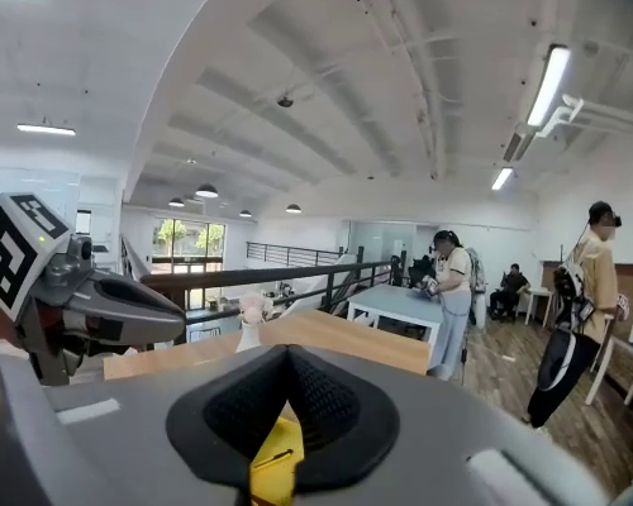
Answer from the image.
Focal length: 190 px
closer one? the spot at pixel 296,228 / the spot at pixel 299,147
The spot at pixel 299,147
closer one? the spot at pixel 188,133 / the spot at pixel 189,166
The spot at pixel 188,133
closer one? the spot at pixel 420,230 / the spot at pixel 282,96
The spot at pixel 282,96
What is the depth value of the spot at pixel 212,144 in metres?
3.96 m
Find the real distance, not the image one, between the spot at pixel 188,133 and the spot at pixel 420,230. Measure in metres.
7.13 m
